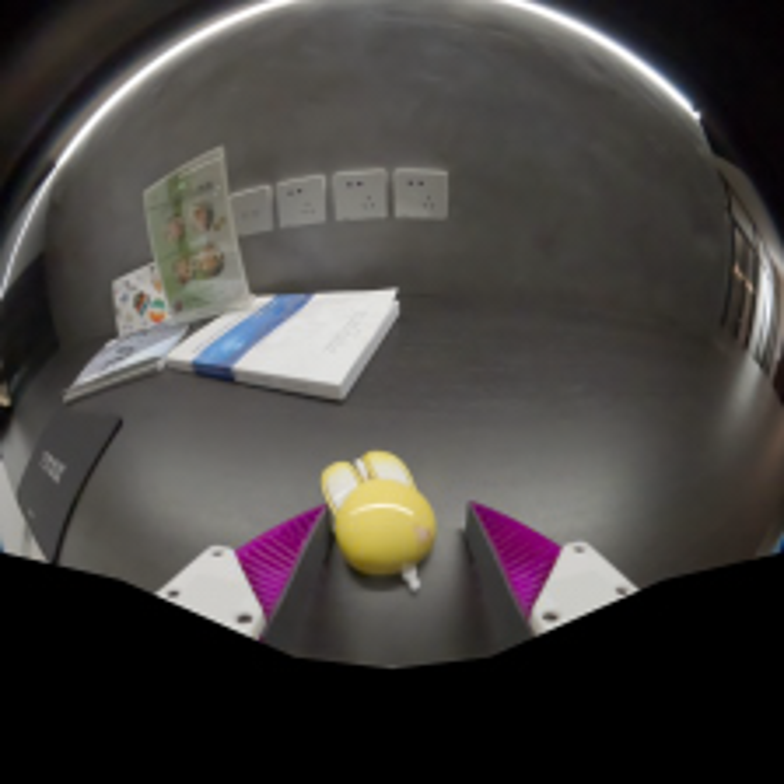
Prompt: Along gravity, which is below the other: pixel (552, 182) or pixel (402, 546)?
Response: pixel (402, 546)

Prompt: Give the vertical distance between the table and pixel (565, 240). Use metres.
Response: 0.14 m

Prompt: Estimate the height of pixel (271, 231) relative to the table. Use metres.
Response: 0.14 m

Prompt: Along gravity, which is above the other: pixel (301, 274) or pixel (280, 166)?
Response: pixel (280, 166)

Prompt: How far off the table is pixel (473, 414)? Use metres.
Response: 0.00 m

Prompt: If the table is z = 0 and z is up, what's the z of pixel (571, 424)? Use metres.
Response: 0.00 m

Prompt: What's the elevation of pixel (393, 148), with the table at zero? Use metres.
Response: 0.28 m

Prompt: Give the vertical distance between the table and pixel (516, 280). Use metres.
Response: 0.04 m

